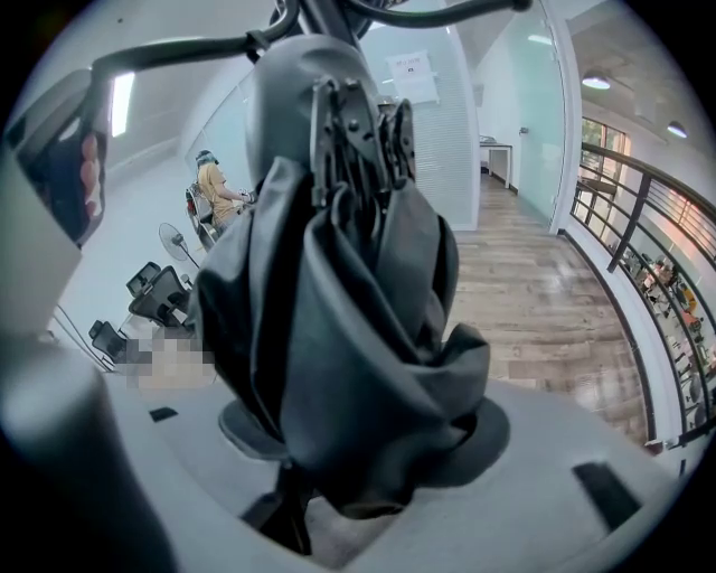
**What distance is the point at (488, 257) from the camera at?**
About 1.23 meters.

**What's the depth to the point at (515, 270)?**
About 1.05 meters.

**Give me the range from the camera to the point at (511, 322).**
About 0.81 meters.

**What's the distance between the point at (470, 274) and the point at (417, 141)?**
About 1.25 meters.

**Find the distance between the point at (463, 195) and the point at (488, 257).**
About 0.67 meters.

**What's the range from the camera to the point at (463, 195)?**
About 1.40 meters.

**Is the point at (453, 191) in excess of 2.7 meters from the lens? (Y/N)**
N.

